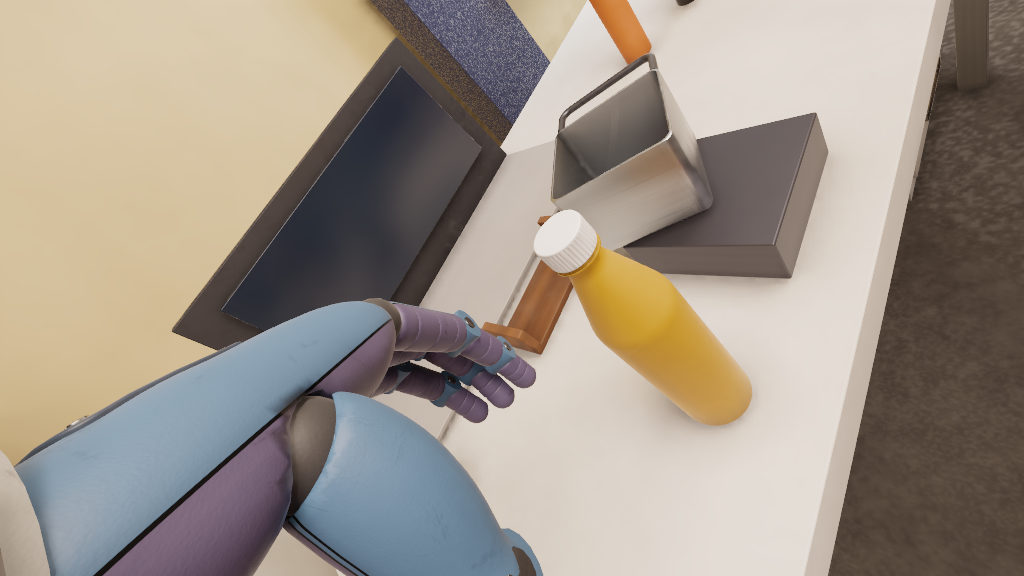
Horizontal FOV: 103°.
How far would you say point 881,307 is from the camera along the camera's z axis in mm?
326

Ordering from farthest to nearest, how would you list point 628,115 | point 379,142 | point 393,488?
point 379,142, point 628,115, point 393,488

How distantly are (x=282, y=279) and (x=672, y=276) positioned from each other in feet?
1.759

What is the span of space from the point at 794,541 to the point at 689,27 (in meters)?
0.717

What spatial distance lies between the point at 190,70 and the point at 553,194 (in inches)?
34.75

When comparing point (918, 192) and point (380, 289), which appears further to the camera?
point (918, 192)

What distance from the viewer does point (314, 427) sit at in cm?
7.7

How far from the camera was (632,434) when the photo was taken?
359 mm

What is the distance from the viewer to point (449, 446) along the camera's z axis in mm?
510

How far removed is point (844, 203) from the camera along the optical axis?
34.2 centimetres

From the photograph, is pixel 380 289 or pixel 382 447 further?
pixel 380 289

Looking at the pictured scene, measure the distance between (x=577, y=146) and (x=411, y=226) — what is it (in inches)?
14.37

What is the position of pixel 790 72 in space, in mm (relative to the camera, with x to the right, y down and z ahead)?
(316, -244, 461)

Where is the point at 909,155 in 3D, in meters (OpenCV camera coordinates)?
(0.348, -0.116, 0.356)

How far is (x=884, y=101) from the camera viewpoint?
367 mm

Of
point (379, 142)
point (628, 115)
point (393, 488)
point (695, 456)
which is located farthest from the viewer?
point (379, 142)

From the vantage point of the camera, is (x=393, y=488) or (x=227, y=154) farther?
(x=227, y=154)

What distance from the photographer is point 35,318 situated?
71.3 centimetres

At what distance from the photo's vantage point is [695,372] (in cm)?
25.9

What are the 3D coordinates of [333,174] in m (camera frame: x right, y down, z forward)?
(-0.279, -0.177, 0.635)

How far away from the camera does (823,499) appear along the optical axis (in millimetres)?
257

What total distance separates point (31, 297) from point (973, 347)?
174.9cm
